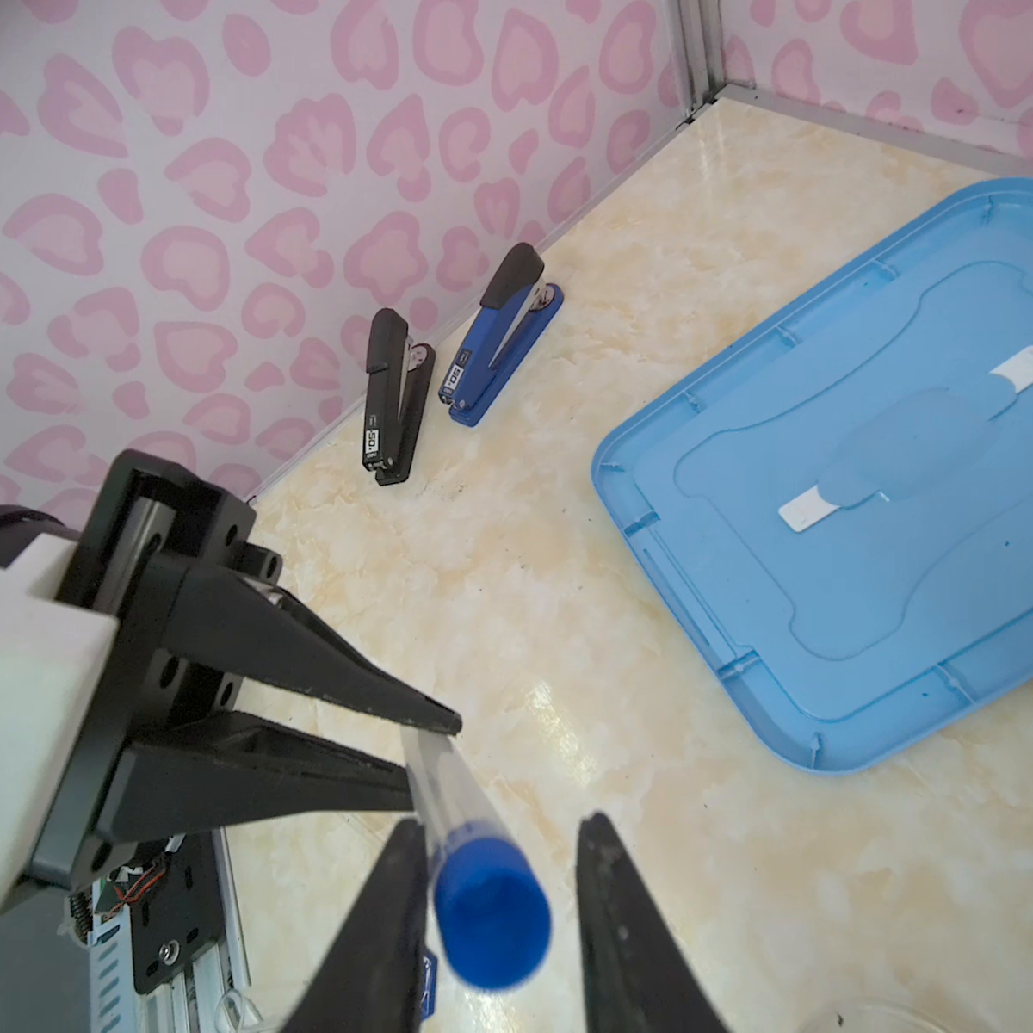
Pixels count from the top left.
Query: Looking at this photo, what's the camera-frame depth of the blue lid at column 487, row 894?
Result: About 8.0 centimeters
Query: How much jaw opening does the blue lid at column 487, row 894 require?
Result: About 1.5 centimeters
